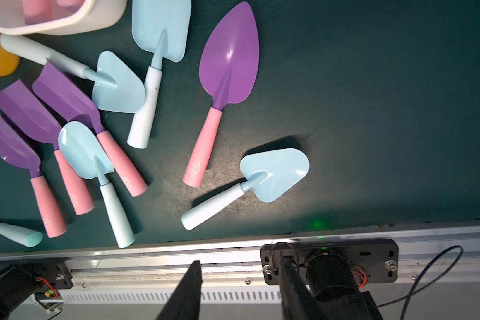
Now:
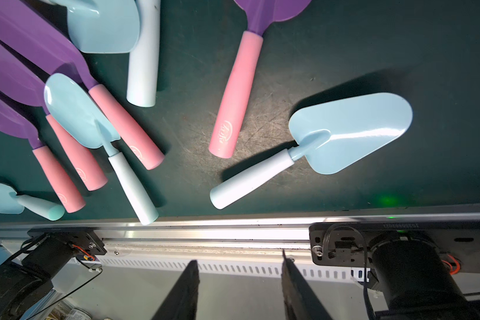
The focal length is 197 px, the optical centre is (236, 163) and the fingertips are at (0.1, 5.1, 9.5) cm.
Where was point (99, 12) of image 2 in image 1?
[117, 86]
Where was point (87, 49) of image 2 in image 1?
[103, 107]
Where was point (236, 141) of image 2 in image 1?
[204, 176]
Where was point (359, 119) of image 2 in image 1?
[281, 164]
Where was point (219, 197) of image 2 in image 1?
[188, 220]
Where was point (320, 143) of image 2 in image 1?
[261, 179]
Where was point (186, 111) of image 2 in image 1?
[169, 153]
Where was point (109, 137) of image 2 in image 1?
[103, 170]
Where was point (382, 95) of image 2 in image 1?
[291, 149]
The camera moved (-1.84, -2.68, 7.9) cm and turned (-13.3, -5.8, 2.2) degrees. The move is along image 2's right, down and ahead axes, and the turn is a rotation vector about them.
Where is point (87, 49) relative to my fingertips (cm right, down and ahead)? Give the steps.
In image 1: (103, 107)
Lens distortion: small
Without the rotation = (103, 107) rotated by (13.3, 5.8, -2.2) degrees = (117, 64)
Disparity in x = 117 - 87 = 30 px
Pixels from centre = 117 - 236 = -119 px
Depth = (focal length * move right - pixels from centre * move ahead) / disparity = (197 * (-1.84) - (-119) * 7.9) / 30 = (-362.48 - (-940.1)) / 30 = 577.62 / 30 = 19.3 cm
Right of the camera: about -14.6 cm
Down from the camera: about -10.4 cm
Offset = (right, down, depth) - fingertips = (-14.6, -10.4, 19.3) - (0.1, 5.1, 9.5) = (-14.7, -15.5, 9.8) cm
Is that point where the fingertips would close? no
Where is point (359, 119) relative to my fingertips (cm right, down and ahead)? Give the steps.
In image 1: (281, 164)
Lens distortion: small
Without the rotation = (281, 164) rotated by (13.3, 5.8, -2.2) degrees = (303, 115)
Disparity in x = 303 - 359 = -56 px
Pixels from centre = 303 - 236 = 67 px
Depth = (focal length * move right - pixels from centre * move ahead) / disparity = (197 * (-1.84) - 67 * 7.9) / (-56) = (-362.48 - 529.3) / (-56) = -891.78 / (-56) = 15.9 cm
Right of the camera: about 9.9 cm
Down from the camera: about -3.3 cm
Offset = (right, down, depth) - fingertips = (9.9, -3.3, 15.9) - (0.1, 5.1, 9.5) = (9.8, -8.4, 6.4) cm
Is that point where the fingertips would close? no
